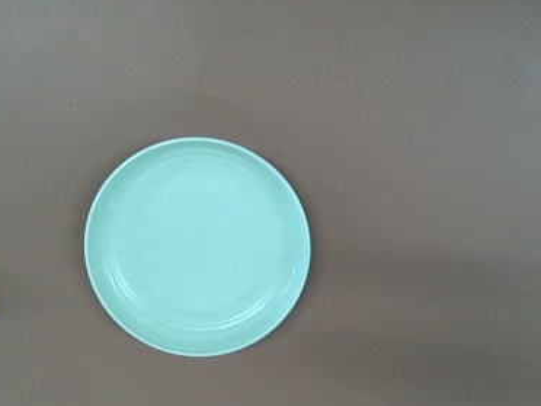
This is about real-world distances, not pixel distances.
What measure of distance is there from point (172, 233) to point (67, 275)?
0.11 m

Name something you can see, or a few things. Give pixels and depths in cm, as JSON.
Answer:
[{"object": "green plate", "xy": [199, 249], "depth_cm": 51.4}]

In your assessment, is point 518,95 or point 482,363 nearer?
point 518,95

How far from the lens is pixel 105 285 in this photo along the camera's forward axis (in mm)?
501

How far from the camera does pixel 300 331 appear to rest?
0.53 meters

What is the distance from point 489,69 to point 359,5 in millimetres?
126

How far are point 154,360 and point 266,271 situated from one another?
14.1cm

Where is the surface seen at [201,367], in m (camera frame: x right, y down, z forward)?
(-0.068, 0.160, 0.535)

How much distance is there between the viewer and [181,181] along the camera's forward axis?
0.50 m

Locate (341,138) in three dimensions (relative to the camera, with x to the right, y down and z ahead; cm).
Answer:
(6.2, -5.6, 50.9)

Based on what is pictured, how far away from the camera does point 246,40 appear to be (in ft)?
1.62

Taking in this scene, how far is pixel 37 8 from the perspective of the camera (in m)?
0.48

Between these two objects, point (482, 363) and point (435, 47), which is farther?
point (482, 363)

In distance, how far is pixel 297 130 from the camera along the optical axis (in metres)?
0.51

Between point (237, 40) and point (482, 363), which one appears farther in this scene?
point (482, 363)

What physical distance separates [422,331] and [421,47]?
0.26 meters

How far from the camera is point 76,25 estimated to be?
0.48 metres

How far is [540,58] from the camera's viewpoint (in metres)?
0.51
